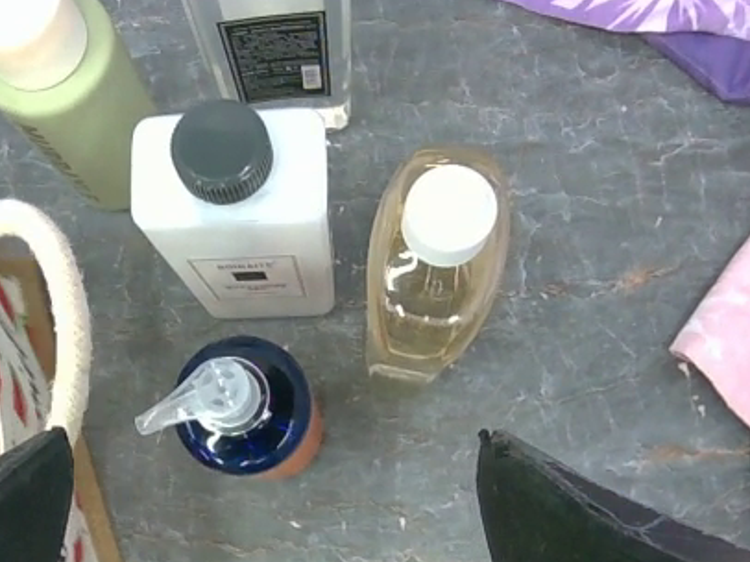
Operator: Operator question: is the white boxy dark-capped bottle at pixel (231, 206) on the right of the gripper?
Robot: nope
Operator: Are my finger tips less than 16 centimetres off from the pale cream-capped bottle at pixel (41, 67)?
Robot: nope
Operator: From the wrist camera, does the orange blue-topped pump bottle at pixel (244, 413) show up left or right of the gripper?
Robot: left
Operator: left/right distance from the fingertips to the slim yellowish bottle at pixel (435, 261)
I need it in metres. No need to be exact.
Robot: right: 0.06 metres
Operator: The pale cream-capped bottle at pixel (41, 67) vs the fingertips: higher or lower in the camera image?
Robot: higher
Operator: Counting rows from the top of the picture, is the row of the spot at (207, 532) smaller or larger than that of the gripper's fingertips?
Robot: larger
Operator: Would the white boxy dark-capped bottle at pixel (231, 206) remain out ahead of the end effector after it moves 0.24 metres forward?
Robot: nope
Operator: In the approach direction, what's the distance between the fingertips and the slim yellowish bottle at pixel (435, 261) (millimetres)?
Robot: 107 millimetres
